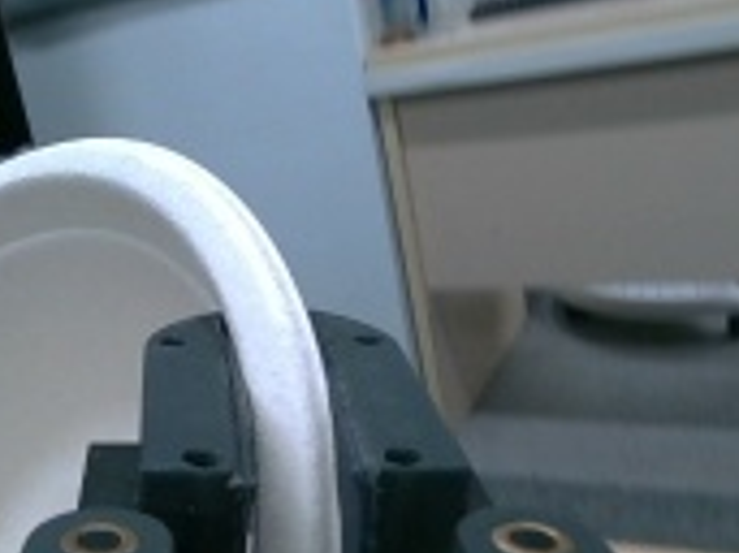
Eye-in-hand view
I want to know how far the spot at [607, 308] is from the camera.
2134 mm.
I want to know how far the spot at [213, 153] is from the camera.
1717 mm.
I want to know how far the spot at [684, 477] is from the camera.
1630 mm.
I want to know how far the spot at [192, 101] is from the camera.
1692 mm.
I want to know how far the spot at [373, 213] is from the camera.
1666 mm.
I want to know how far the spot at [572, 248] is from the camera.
1597 mm.
